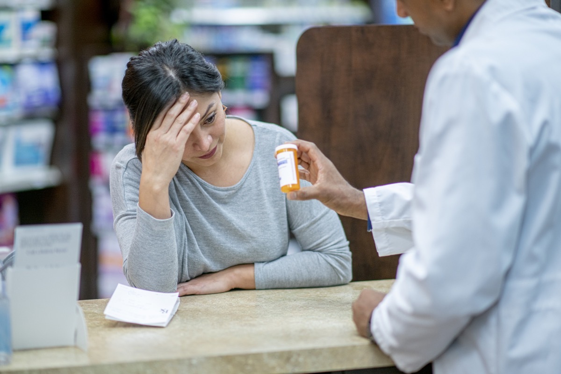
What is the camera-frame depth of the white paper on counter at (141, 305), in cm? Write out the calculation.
Opposite edges: (108, 301), (176, 311)
True size parallel to the image plane ≈ 11.4 cm
Apparent size = √((176 − 108)² + (311 − 301)²) = 69 px
Focal length ≈ 1400 px
Distance = focal length × true size ÷ apparent size = 1400 × 11.4 ÷ 69 = 231.3 cm
